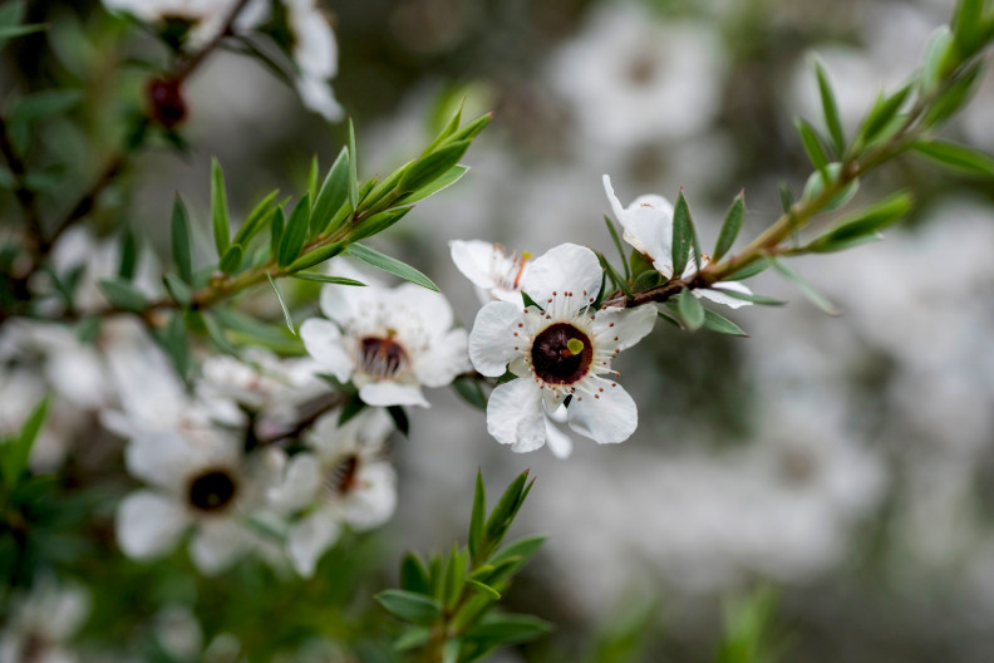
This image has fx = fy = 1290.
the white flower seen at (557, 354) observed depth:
10 centimetres.
